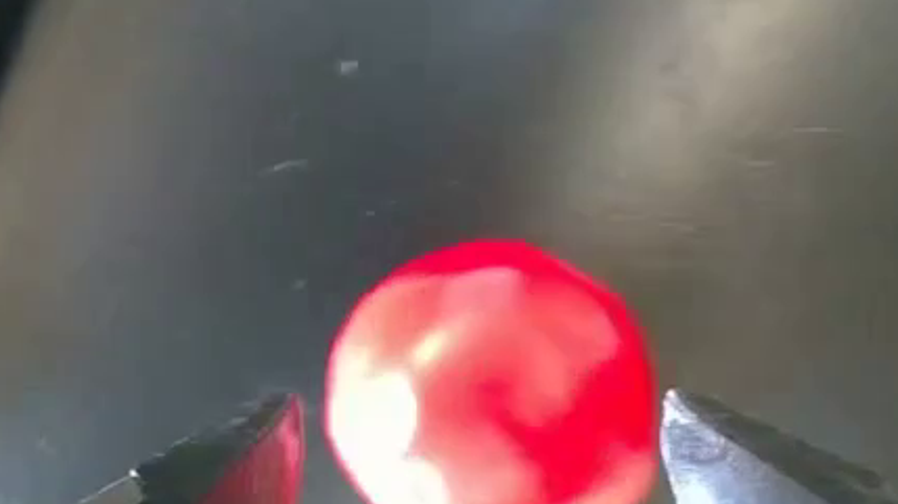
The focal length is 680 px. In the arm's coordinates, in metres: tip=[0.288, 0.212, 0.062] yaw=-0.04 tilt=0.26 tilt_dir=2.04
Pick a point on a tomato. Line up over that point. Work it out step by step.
Tomato: at (486, 400)
Going straight down, the gripper lands at: (493, 416)
Gap right in the picture ≈ -0.001 m
Gap up in the picture ≈ 0.003 m
Picture right, in the arm's axes = (cos(yaw), sin(yaw)) = (cos(-0.04), sin(-0.04)) = (0.999, -0.040)
Picture up, in the arm's axes = (-sin(yaw), cos(yaw)) = (0.040, 0.999)
Move = gap right × picture right + gap up × picture up = -0.001 × (0.999, -0.040) + 0.003 × (0.040, 0.999) = (-0.001, 0.003) m
Target = tip + move = (0.288, 0.212) + (-0.001, 0.003) = (0.287, 0.215) m
Length of the move = √((-0.001)² + 0.003²) = 0.003 m
Lined up already (within 0.02 m)? 0.003 < 0.02, so yes
